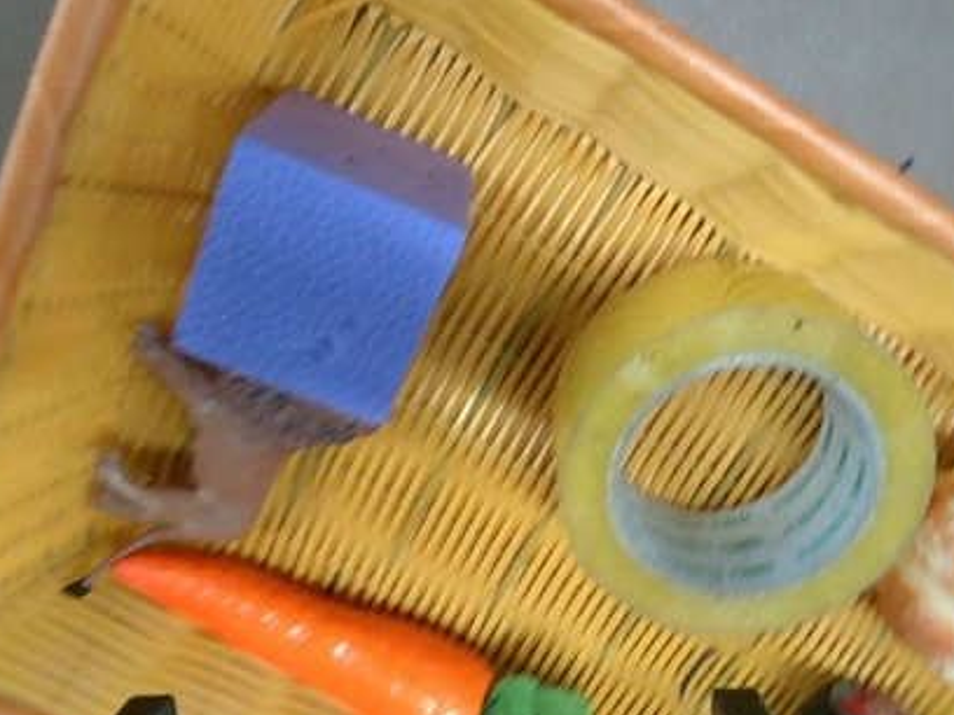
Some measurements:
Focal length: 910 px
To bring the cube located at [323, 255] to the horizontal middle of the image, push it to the right.
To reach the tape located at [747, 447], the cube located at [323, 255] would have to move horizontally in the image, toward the right.
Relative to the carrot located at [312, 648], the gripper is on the right.
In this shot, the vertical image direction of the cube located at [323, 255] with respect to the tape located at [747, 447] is up.
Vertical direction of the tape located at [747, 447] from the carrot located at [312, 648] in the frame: up
